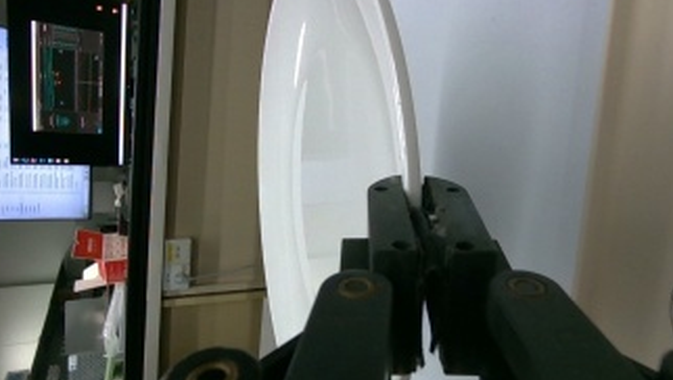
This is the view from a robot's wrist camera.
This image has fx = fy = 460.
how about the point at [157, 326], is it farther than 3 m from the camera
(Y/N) N
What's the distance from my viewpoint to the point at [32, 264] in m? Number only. 4.04
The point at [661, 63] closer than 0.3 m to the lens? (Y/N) Y
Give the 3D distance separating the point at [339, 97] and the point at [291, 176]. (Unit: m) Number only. 0.07
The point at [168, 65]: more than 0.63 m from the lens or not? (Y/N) Y
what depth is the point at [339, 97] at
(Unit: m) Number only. 0.19
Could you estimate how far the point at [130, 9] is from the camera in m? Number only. 1.73
